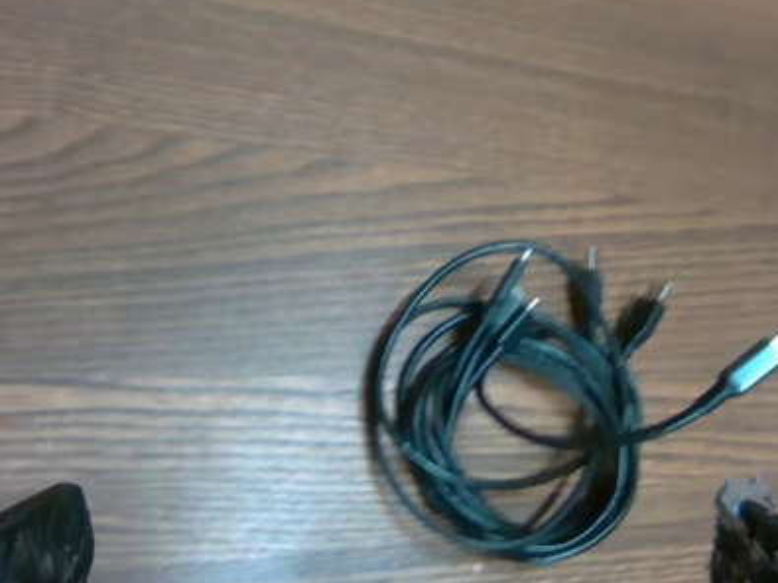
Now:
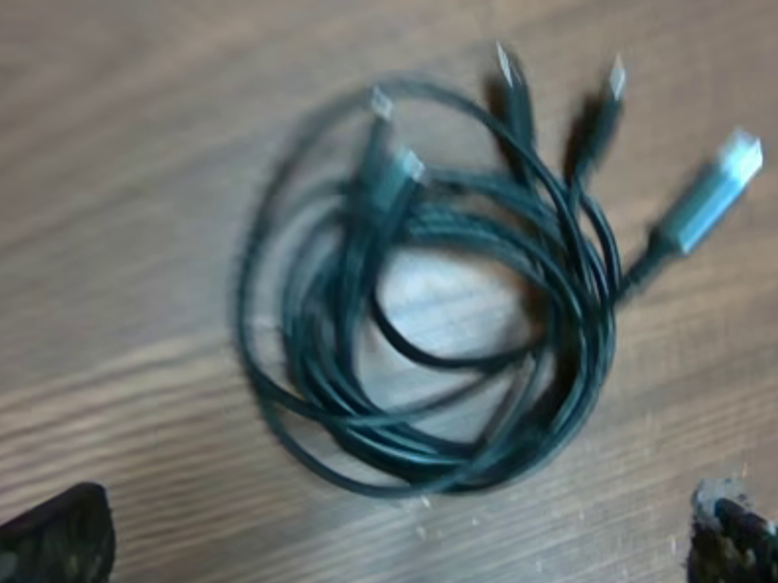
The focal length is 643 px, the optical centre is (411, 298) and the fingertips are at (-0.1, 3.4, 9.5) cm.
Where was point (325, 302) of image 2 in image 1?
[439, 383]
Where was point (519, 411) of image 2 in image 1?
[562, 510]
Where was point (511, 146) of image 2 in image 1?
[586, 311]
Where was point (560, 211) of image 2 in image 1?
[614, 368]
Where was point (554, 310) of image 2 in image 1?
[599, 438]
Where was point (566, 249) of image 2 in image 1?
[614, 396]
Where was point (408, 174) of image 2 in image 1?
[522, 305]
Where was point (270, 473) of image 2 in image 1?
[365, 506]
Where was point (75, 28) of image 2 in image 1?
[298, 134]
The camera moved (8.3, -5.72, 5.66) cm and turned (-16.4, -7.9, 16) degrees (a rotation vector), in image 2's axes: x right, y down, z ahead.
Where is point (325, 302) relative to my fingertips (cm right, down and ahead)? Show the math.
In image 1: (439, 383)
Lens distortion: small
Corrected for the turn = (439, 383) rotated by (16.4, 7.9, -16) degrees = (526, 176)
Parallax in x = 526 - 325 = 201 px
Pixels from centre = 526 - 411 = 115 px
Depth = (focal length * move right - pixels from centre * move ahead) / parallax = (643 * 8.3 - 115 * 5.66) / 201 = (5336.9 - 650.9) / 201 = 4686 / 201 = 23.3 cm
Right of the camera = (x - centre x) * depth / focal length = (325 - 411) * 23.3 / 643 = -3.1 cm
Down from the camera = (y - centre y) * depth / focal length = (302 - 298) * 23.3 / 643 = 0.1 cm
From the fingertips = (right, down, depth) - fingertips = (-3.1, 0.1, 23.3) - (-0.1, 3.4, 9.5) = (-3.0, -3.3, 13.8) cm
Would the fingertips close on that exact spot? no
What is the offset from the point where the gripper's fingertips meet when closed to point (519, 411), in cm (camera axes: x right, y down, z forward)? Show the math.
In image 1: (562, 510)
Lens distortion: small
Corrected for the turn = (562, 510) rotated by (16.4, 7.9, -16) degrees = (678, 264)
Parallax in x = 678 - 519 = 159 px
Pixels from centre = 678 - 411 = 267 px
Depth = (focal length * move right - pixels from centre * move ahead) / parallax = (643 * 8.3 - 267 * 5.66) / 159 = (5336.9 - 1511.22) / 159 = 3825.68 / 159 = 24.1 cm
Right of the camera = (x - centre x) * depth / focal length = (519 - 411) * 24.1 / 643 = 4.0 cm
Down from the camera = (y - centre y) * depth / focal length = (411 - 298) * 24.1 / 643 = 4.2 cm
From the fingertips = (right, down, depth) - fingertips = (4.0, 4.2, 24.1) - (-0.1, 3.4, 9.5) = (4.1, 0.8, 14.6) cm
Would the fingertips close on that exact spot? no
